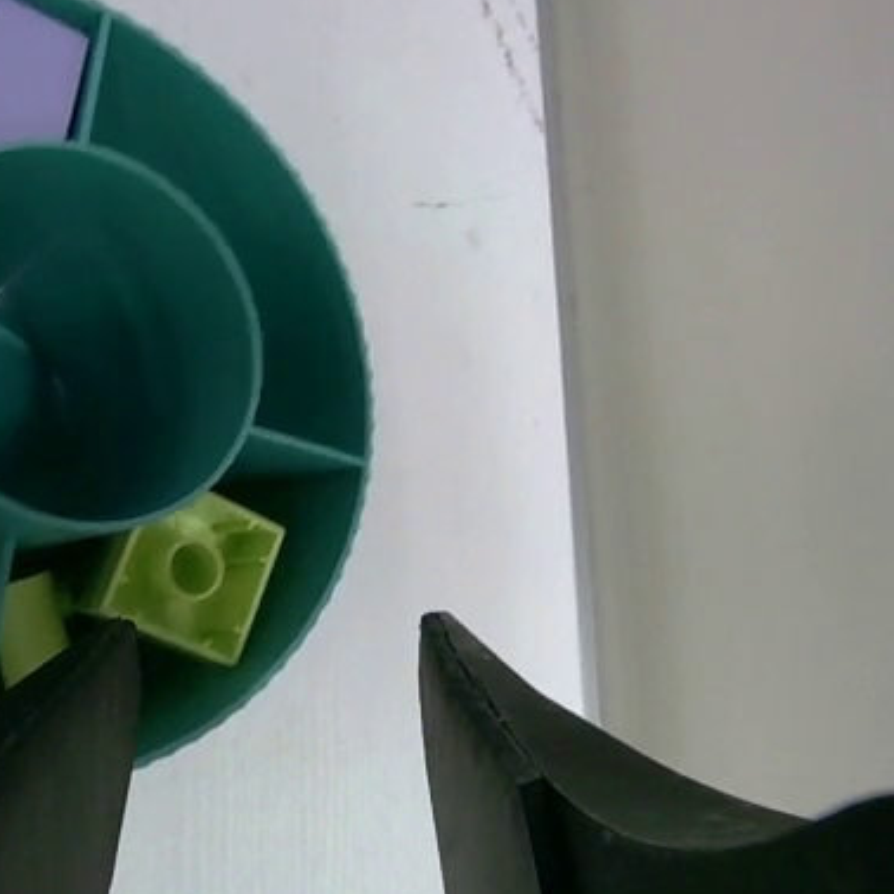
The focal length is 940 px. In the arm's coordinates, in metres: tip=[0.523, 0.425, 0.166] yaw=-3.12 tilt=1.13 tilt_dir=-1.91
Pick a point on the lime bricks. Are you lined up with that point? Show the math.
Lime bricks: pixel (185, 571)
Where the gripper would land if it went straight down: (8, 640)
Gap right in the image ~ 0.010 m
Gap up in the image ~ 0.015 m
Image right, in the arm's axes = (cos(yaw), sin(yaw)) = (cos(-3.12), sin(-3.12)) = (-1.000, -0.022)
Image up, in the arm's axes = (-sin(yaw), cos(yaw)) = (0.022, -1.000)
Move = gap right * image right + gap up * image up = 0.010 * (-1.000, -0.022) + 0.015 * (0.022, -1.000) = (-0.010, -0.015) m
New position = tip + move = (0.523, 0.425) + (-0.010, -0.015) = (0.513, 0.410) m
Distance to move = sqrt((-0.010)**2 + (-0.015)**2) = 0.018 m
Lined up (within 0.02 m)? 0.018 < 0.02, so yes
